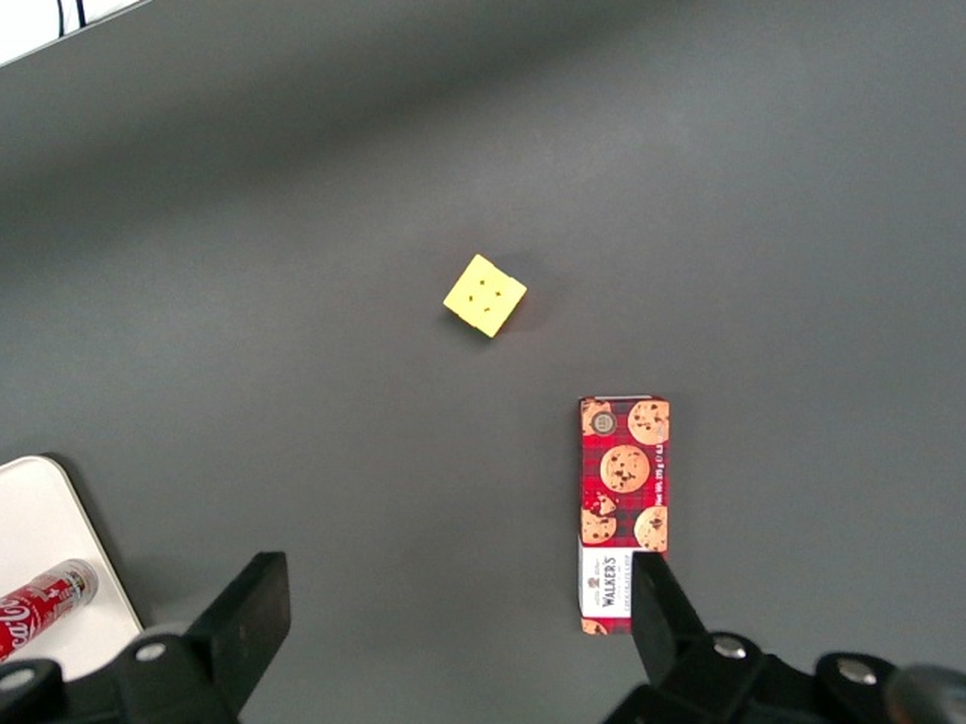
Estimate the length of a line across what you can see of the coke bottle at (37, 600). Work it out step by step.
Actual size ≈ 4.7 cm
Edge pixels: (26, 584), (52, 623)
Size in pixels = sqrt((52 - 26)^2 + (623 - 584)^2) = 47 px
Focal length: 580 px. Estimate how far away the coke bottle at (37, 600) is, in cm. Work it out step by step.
Distance = focal length * actual size / size in pixels = 580 * 4.7 / 47 = 58.0 cm
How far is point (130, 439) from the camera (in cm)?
61.7
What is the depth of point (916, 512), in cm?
60.3
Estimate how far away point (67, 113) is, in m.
0.584
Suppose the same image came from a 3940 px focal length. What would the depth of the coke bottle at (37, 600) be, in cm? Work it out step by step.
Distance = focal length * actual size / size in pixels = 3940 * 4.7 / 47 = 394.0 cm
